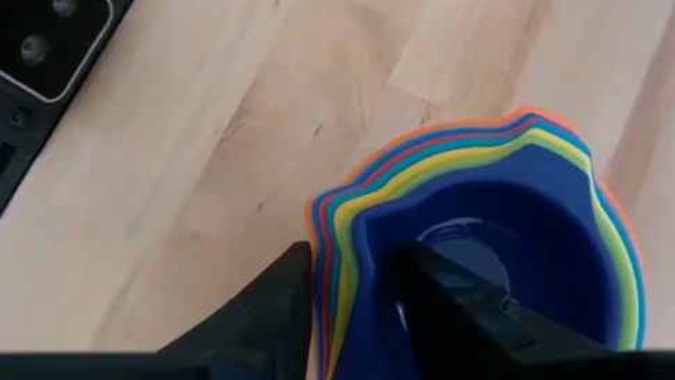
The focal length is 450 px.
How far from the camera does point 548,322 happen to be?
0.07m

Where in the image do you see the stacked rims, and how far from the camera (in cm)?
(343, 228), 9.8 cm

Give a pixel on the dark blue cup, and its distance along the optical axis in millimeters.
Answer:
(487, 248), 113 millimeters

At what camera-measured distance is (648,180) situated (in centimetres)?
17.7

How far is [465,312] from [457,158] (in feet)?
0.13

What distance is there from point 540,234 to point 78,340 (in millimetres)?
152

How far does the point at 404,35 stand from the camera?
0.18m

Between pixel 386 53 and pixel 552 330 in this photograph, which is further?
pixel 386 53

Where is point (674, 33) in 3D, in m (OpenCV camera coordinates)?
(0.137, -0.064, 0.186)

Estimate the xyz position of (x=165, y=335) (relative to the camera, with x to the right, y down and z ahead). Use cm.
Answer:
(-6.1, 5.1, 15.6)

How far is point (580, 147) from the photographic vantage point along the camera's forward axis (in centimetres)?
10.3

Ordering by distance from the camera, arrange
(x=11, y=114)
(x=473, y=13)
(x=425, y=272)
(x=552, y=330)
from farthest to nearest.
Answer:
(x=473, y=13) → (x=11, y=114) → (x=425, y=272) → (x=552, y=330)

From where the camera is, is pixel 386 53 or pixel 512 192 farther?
pixel 386 53

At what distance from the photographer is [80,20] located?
0.467 feet

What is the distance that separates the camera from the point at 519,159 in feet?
0.33

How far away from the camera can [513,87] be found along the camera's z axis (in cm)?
17.7

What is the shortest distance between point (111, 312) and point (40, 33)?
3.74 inches

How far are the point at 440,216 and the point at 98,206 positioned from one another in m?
0.12

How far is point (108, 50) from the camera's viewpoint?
0.17 metres
